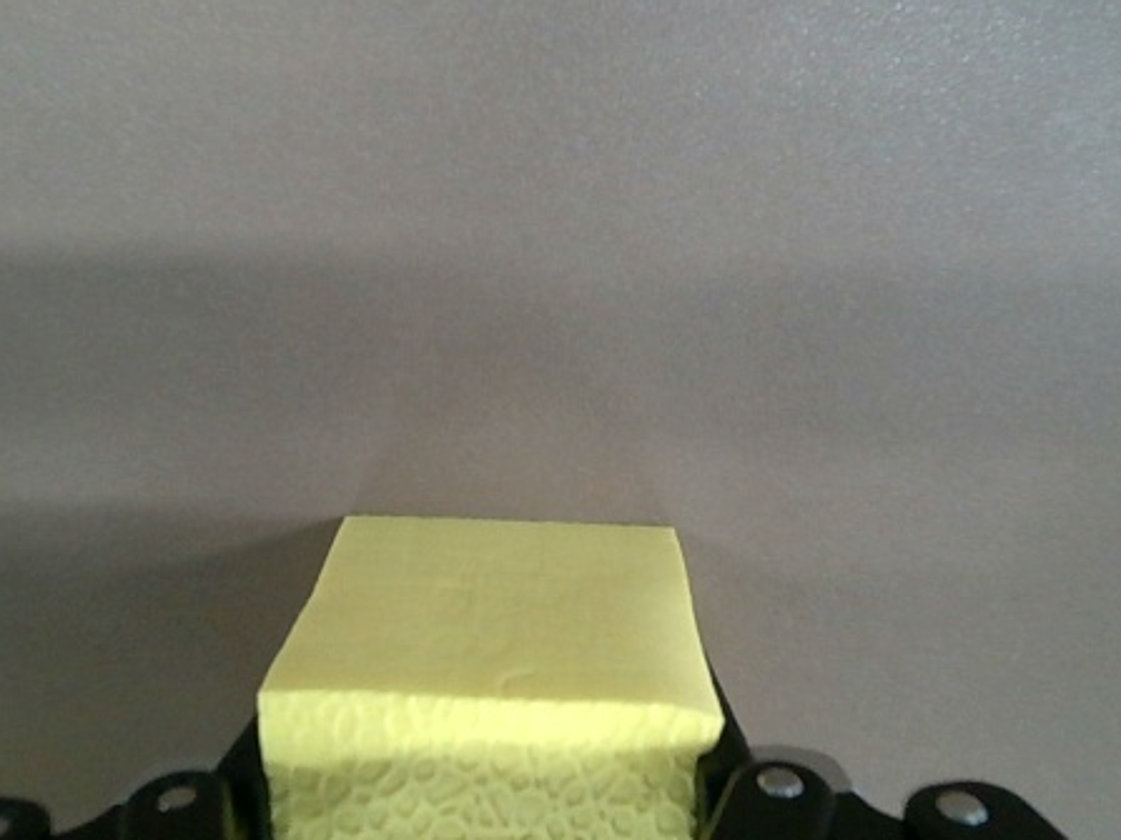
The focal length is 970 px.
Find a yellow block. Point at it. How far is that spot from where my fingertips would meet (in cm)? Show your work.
Where the fingertips would meet: pixel (501, 693), depth ~ 16.4 cm
Yellow block: pixel (490, 710), depth ~ 12.1 cm
Ahead = object depth - fingertip depth = 12.1 - 16.4 = -4.3 cm
Right of the fingertips ~ 0.1 cm
Down from the fingertips ~ -1.3 cm
Straight-line distance = sqrt(ahead**2 + right**2 + down**2) = sqrt((-4.3)**2 + 0.1**2 + (-1.3)**2) = 4.5 cm
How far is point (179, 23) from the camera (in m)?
0.16
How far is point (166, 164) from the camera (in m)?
0.17
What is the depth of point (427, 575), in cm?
15.4
